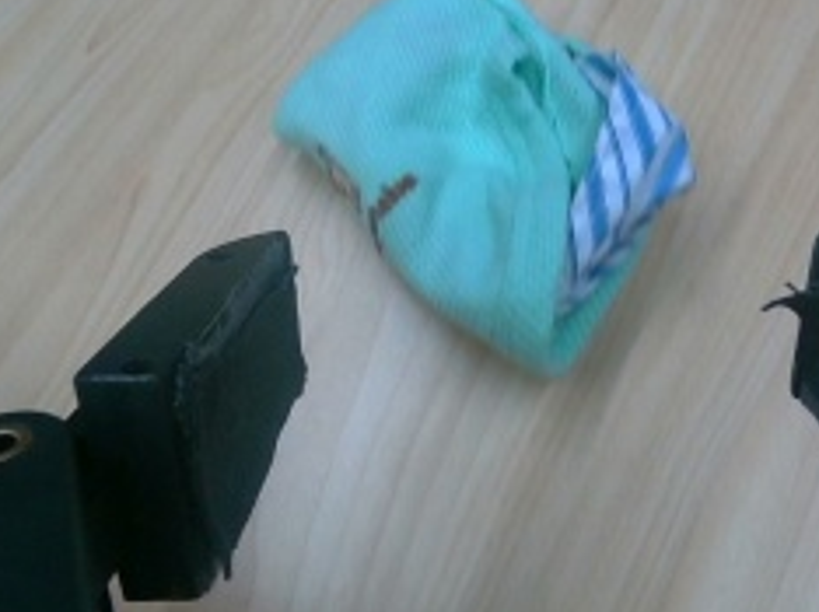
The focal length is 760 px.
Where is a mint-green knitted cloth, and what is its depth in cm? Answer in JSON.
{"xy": [446, 110], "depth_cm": 23.4}
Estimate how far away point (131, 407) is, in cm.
7.0
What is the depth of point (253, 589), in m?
0.21
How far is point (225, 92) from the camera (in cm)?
28.6
